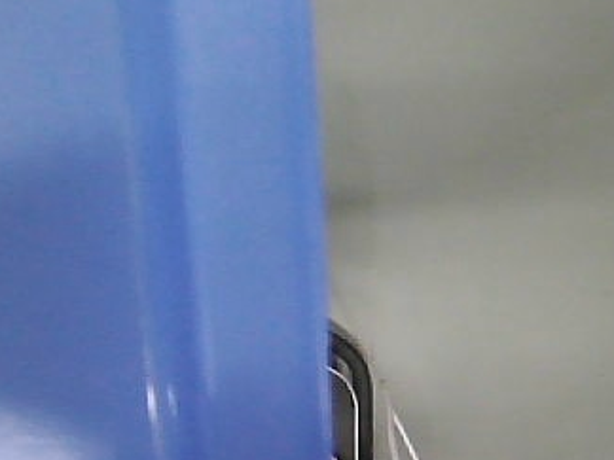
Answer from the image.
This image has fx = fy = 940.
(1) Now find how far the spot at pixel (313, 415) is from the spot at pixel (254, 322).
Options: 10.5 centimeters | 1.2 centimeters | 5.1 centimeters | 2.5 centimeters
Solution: 1.2 centimeters
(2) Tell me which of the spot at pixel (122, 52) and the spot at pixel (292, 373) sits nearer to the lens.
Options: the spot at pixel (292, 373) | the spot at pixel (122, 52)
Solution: the spot at pixel (292, 373)
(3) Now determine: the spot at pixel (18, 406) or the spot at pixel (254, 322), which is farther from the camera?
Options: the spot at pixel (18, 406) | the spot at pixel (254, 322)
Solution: the spot at pixel (18, 406)
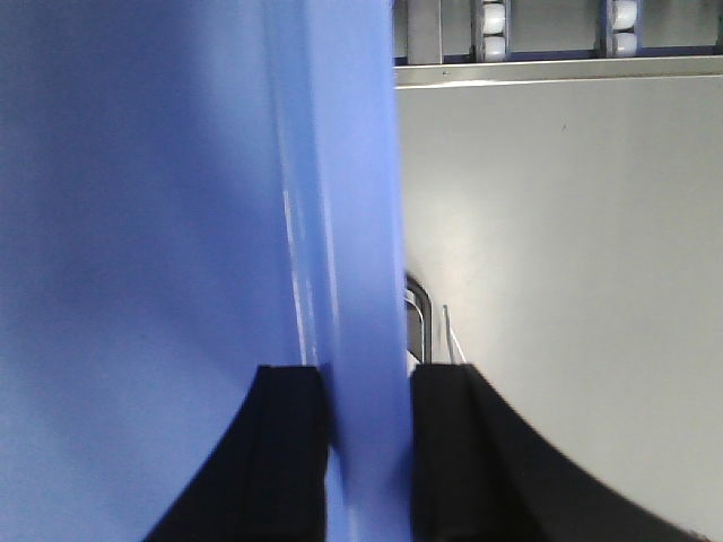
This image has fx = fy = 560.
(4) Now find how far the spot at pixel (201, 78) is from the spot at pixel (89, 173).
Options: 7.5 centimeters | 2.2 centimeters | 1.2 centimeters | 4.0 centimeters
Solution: 4.0 centimeters
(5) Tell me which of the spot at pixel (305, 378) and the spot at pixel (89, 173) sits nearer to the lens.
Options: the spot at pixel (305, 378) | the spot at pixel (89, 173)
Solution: the spot at pixel (305, 378)
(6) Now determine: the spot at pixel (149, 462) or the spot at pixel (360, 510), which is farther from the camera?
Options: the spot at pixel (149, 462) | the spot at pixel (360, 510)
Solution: the spot at pixel (149, 462)
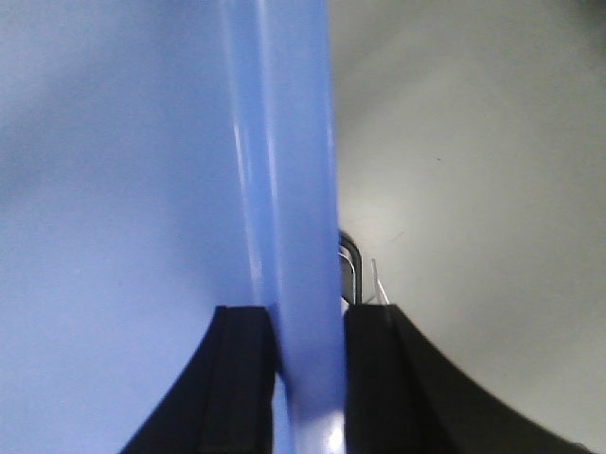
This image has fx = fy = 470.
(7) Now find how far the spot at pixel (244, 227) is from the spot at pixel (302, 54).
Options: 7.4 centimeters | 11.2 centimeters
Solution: 7.4 centimeters
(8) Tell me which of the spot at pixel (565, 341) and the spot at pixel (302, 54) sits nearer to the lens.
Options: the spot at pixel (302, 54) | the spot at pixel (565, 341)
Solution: the spot at pixel (302, 54)
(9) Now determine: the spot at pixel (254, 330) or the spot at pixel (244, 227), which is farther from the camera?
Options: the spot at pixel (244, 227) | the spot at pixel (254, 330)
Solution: the spot at pixel (244, 227)
